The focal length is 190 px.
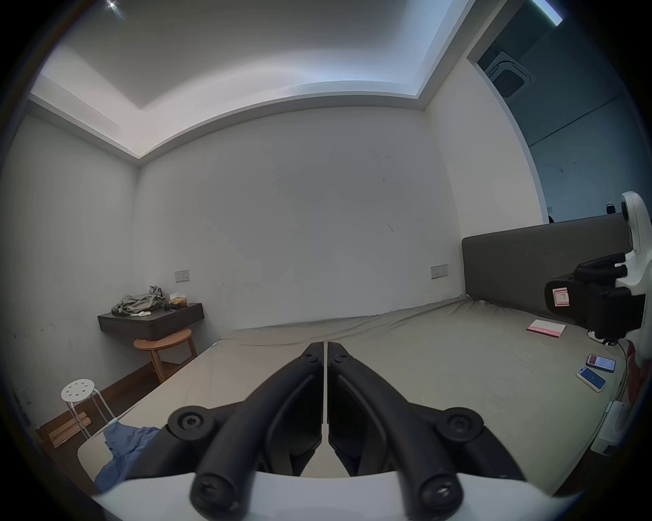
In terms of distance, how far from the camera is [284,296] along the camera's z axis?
1.420 meters

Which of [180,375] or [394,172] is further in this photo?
[394,172]

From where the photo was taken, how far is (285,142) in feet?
4.676

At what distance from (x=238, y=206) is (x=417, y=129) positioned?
179.3 centimetres

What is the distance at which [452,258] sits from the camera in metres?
1.432

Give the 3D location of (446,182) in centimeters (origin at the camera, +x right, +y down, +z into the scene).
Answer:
(108.0, -70.9, 143.6)

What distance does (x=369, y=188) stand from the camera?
142.9 centimetres

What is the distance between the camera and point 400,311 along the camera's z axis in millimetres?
1365

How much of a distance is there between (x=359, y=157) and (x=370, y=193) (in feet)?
1.110

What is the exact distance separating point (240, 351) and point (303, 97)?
2012 millimetres

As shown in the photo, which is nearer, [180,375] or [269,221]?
[180,375]

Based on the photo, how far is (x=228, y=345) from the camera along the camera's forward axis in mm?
1081

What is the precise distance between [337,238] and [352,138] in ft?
2.941

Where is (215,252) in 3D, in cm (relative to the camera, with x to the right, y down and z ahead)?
(-90.5, -7.5, 141.7)

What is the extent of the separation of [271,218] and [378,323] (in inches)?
42.68

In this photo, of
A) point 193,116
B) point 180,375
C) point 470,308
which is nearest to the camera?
point 180,375

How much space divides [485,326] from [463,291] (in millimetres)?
746

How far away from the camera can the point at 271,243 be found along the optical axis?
142.0cm

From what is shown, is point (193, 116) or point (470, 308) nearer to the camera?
point (470, 308)

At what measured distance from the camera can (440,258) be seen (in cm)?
143.1

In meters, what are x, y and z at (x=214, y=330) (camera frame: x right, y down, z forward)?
(-0.970, 0.602, 1.420)

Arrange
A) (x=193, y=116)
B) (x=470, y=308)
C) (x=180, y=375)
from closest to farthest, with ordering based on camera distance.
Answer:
(x=180, y=375)
(x=470, y=308)
(x=193, y=116)

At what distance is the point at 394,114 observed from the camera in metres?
1.440
